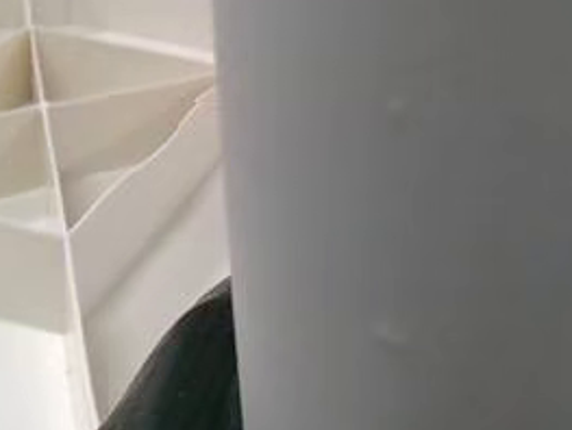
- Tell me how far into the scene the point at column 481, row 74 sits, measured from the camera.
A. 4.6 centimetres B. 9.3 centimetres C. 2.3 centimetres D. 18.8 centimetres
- A.
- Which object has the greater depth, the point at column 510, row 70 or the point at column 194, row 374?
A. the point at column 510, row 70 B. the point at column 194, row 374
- B.
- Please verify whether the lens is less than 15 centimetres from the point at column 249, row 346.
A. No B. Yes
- B.
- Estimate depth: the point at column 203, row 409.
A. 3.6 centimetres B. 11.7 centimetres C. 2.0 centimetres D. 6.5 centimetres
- D.
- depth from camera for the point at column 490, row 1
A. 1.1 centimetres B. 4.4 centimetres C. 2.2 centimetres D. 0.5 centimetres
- B.
